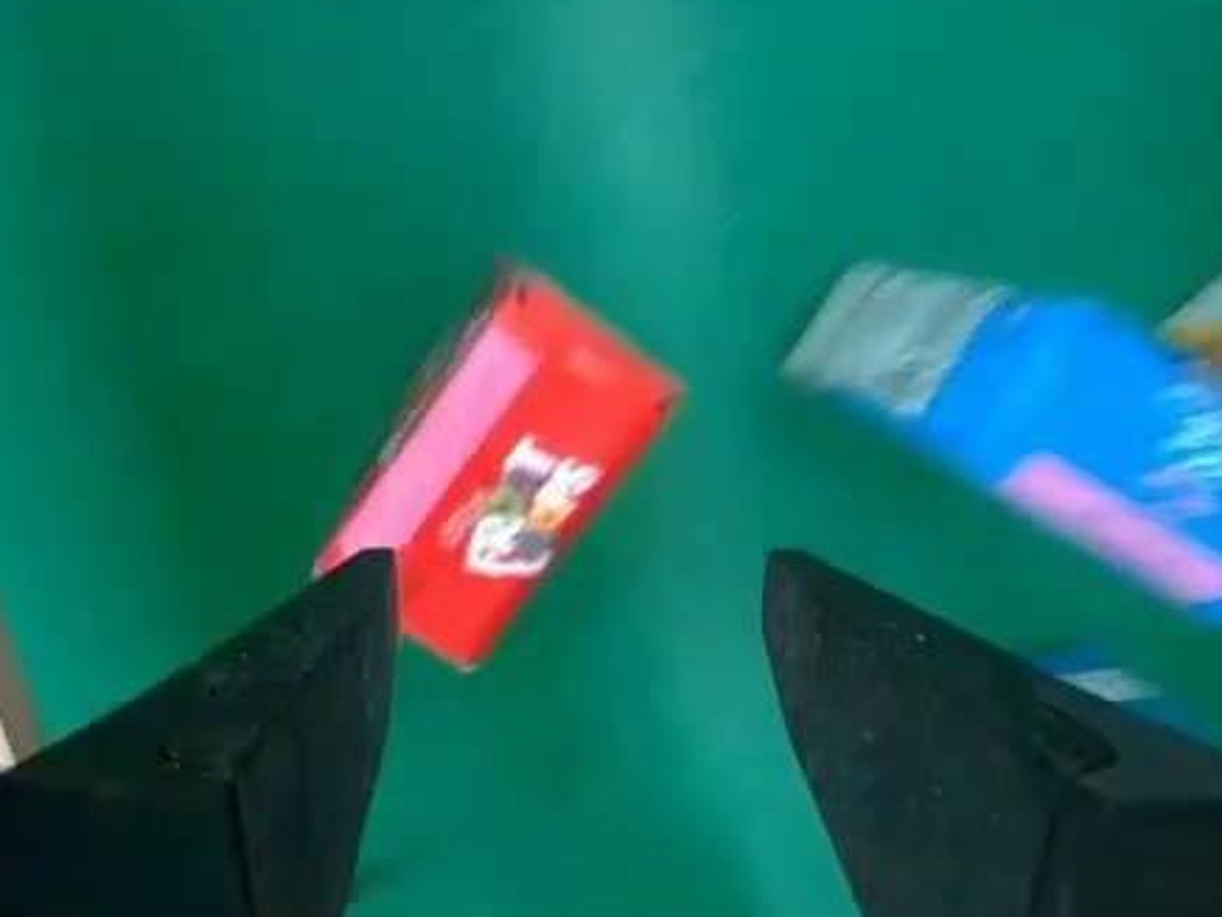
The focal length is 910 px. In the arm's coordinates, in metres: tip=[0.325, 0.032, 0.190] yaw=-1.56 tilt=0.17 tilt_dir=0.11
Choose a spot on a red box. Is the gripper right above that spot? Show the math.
Red box: at (539, 405)
Spot straight below the gripper: (561, 464)
Error right in the picture ~ -0.004 m
Error up in the picture ~ 0.012 m
Picture right, in the arm's axes = (cos(yaw), sin(yaw)) = (cos(-1.56), sin(-1.56)) = (0.011, -1.000)
Picture up, in the arm's axes = (-sin(yaw), cos(yaw)) = (1.000, 0.011)
Move = error right * picture right + error up * picture up = -0.004 * (0.011, -1.000) + 0.012 * (1.000, 0.011) = (0.012, 0.004) m
Target = tip + move = (0.325, 0.032) + (0.012, 0.004) = (0.337, 0.036) m
Length of the move = sqrt(0.012**2 + 0.004**2) = 0.013 m
Lined up (within 0.02 m)? 0.013 < 0.02, so yes
